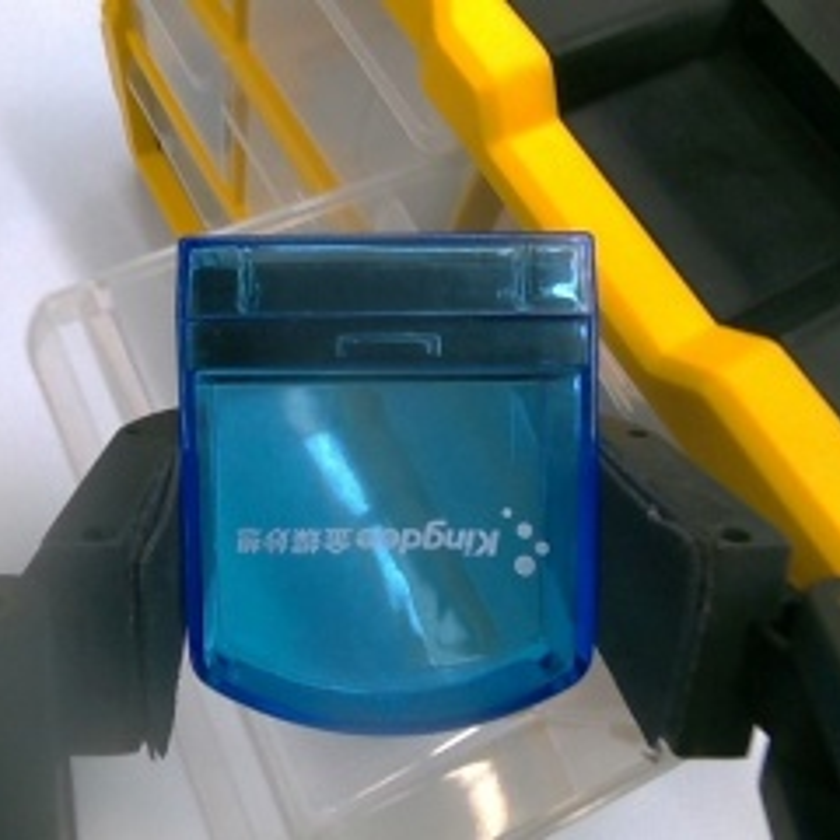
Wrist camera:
A grasp on the small translucent blue plastic box @ (386,355) requires a jaw opening of about 0.04 metres.
